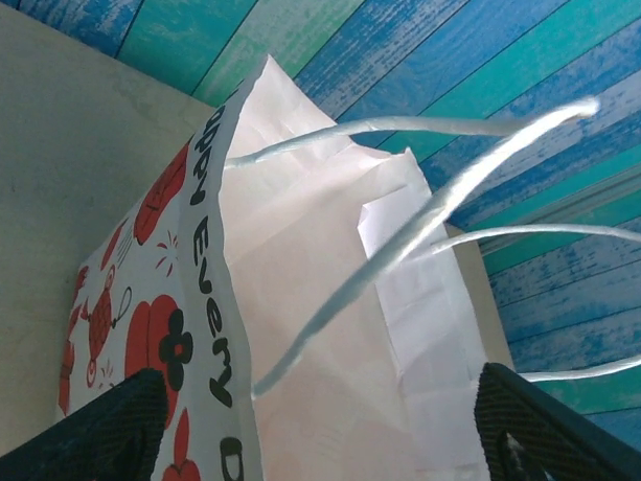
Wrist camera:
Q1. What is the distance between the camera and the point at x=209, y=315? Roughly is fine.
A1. 0.13 metres

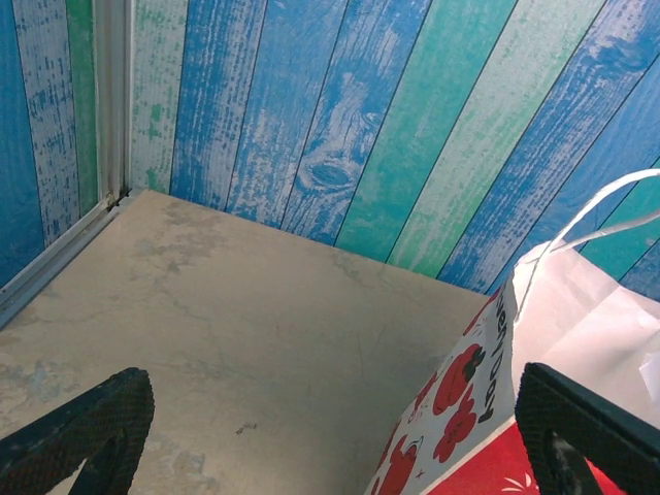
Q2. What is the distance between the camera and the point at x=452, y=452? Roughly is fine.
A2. 0.20 metres

